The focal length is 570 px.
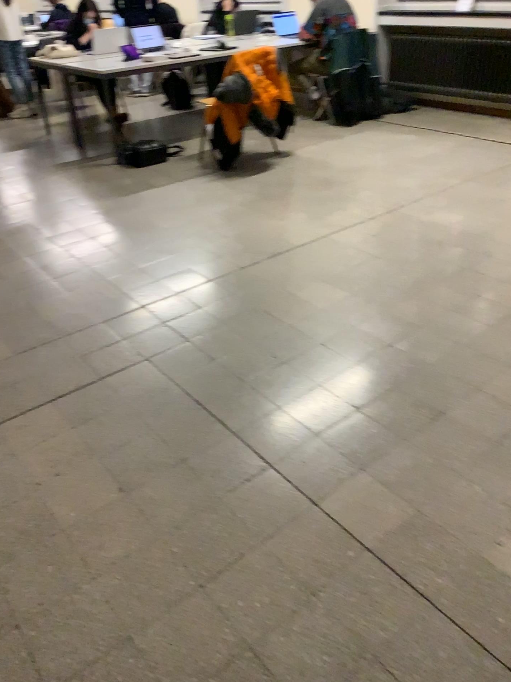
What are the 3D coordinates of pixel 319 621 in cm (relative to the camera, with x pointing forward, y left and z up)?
(135, -15, -66)

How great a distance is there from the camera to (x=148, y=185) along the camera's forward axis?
4286 millimetres

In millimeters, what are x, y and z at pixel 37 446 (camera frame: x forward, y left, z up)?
(1916, 728, -353)

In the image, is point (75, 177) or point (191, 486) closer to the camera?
point (191, 486)

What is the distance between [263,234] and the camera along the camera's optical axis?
337 centimetres

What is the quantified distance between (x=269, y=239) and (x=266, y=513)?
1990mm

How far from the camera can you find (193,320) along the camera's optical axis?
8.44 ft

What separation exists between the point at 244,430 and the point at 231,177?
2.88 metres

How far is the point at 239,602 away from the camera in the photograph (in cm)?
140

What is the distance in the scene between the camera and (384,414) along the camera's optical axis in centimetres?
197

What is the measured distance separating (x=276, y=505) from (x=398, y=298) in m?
1.33

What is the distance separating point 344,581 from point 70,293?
201 centimetres

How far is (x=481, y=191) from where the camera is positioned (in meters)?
3.85

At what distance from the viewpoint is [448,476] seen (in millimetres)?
1713

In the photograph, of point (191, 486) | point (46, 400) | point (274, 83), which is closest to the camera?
point (191, 486)

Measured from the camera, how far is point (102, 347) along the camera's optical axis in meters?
2.42

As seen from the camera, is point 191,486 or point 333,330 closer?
point 191,486

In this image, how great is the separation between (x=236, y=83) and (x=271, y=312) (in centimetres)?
253

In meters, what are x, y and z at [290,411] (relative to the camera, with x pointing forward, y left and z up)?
(2.00, -0.12, -0.25)

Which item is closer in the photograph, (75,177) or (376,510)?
(376,510)

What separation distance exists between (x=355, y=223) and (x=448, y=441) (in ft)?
6.29

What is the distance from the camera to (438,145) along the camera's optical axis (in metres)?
4.87

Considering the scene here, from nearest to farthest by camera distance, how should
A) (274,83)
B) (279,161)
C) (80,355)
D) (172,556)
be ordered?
1. (172,556)
2. (80,355)
3. (274,83)
4. (279,161)
